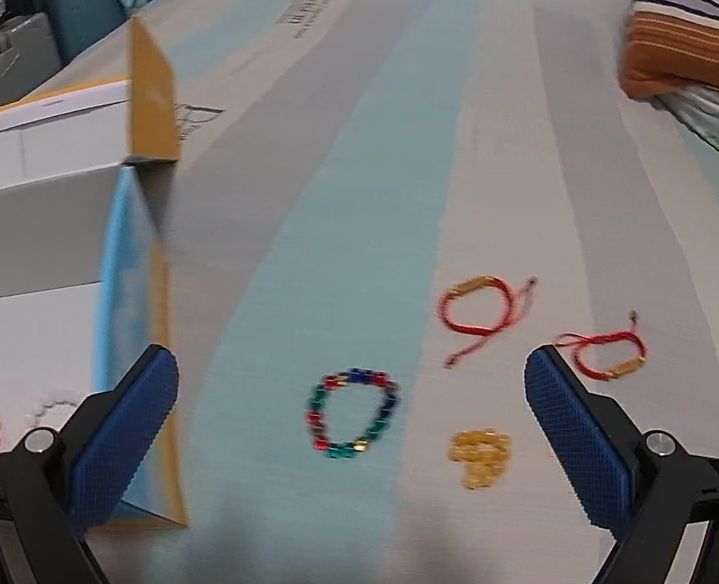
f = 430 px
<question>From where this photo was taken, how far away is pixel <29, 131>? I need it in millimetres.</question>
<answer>The camera is separated from pixel <29, 131> by 411 mm.</answer>
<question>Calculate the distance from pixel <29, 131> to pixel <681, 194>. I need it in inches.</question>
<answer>Measured in 3D, the distance from pixel <29, 131> to pixel <681, 194> is 35.5 in.</answer>
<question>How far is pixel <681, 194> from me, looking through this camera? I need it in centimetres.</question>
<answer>Measured from the camera, pixel <681, 194> is 48.0 cm away.</answer>
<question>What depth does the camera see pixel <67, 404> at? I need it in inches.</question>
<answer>Pixel <67, 404> appears at a camera distance of 10.7 in.</answer>
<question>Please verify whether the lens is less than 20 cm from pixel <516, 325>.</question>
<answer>no</answer>
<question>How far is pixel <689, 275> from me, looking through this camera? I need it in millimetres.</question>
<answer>Pixel <689, 275> sits 379 mm from the camera.</answer>
